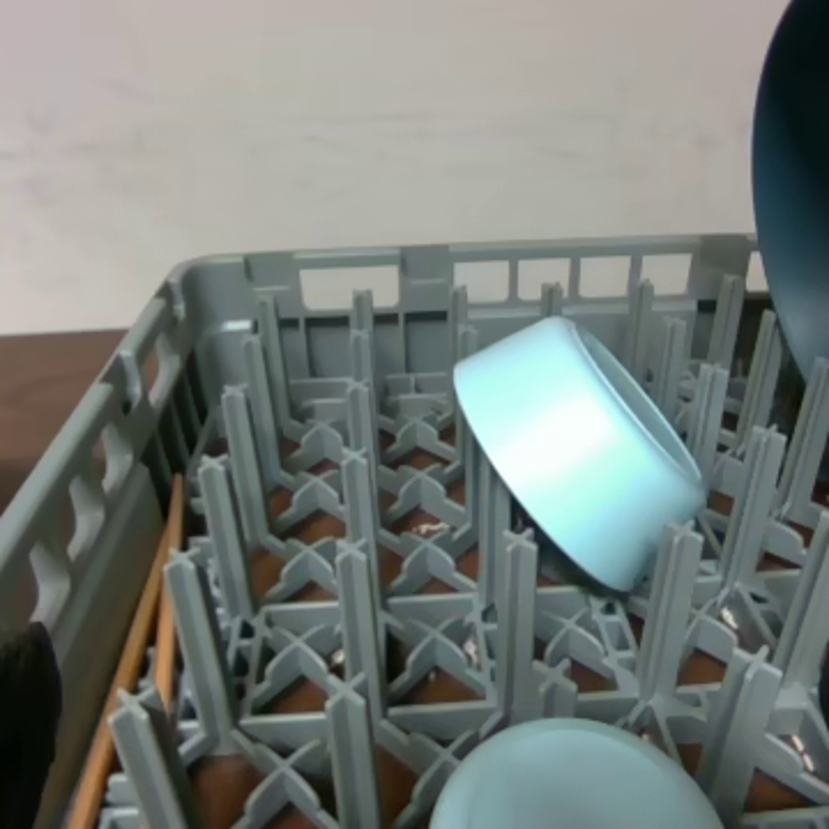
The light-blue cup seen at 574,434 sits 18 centimetres from the gripper's fingertips.
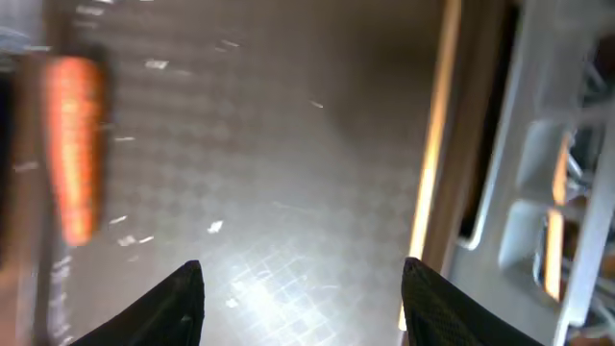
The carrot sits 21 centimetres from the gripper's fingertips.
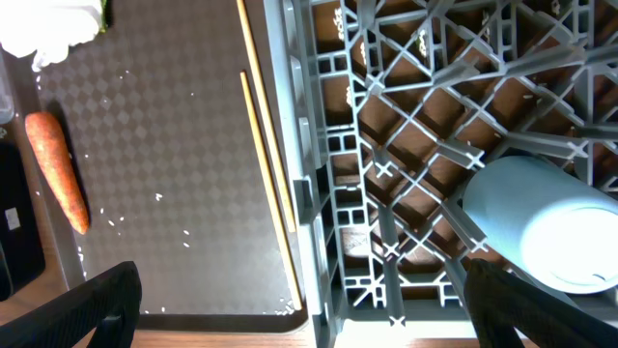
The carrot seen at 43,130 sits 36 centimetres from the gripper's fingertips.
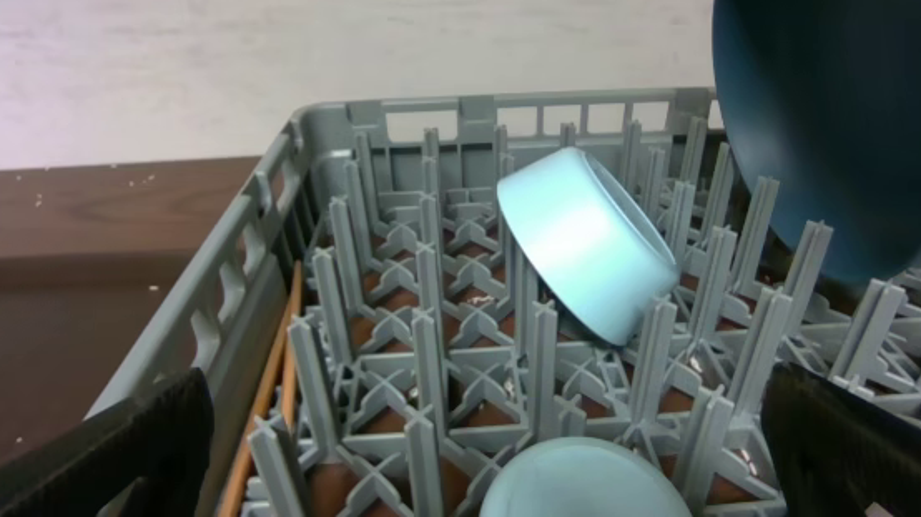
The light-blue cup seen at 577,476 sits 7 centimetres from the gripper's fingertips.
